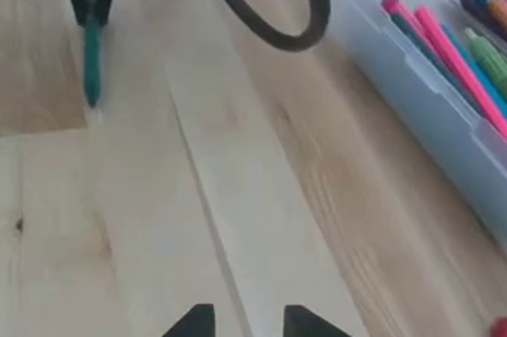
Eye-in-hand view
**Question:** To centre the pink pencil seen at x=437, y=38 in the photo, should the pink pencil seen at x=437, y=38 be slid right or left, as seen from the camera? Format: JSON
**Answer:** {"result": "left"}

**Question:** If the picture were flipped upside down, would the red pencil seen at x=504, y=334 be below the pink pencil seen at x=437, y=38? Format: JSON
**Answer:** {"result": "no"}

